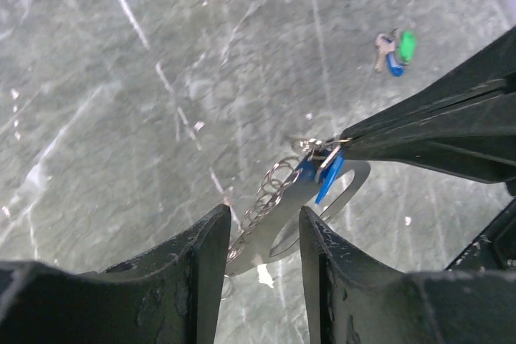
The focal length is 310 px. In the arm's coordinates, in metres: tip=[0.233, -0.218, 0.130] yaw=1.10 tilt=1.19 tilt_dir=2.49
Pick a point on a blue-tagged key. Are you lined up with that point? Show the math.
Blue-tagged key: pixel (328, 174)
Spot straight below the gripper: (209, 228)
Gap right in the picture: about 0.035 m
Gap up in the picture: about 0.021 m
Picture right, in the arm's axes = (cos(yaw), sin(yaw)) = (cos(1.10), sin(1.10)) = (0.454, 0.891)
Picture up, in the arm's axes = (-sin(yaw), cos(yaw)) = (-0.891, 0.454)
Move = gap right * picture right + gap up * picture up = 0.035 * (0.454, 0.891) + 0.021 * (-0.891, 0.454) = (-0.003, 0.041) m
Goal = tip + move = (0.233, -0.218) + (-0.003, 0.041) = (0.230, -0.177) m
Distance to move = sqrt((-0.003)^2 + 0.041^2) = 0.041 m
Lined up (within 0.02 m)? 0.041 >= 0.02, so no
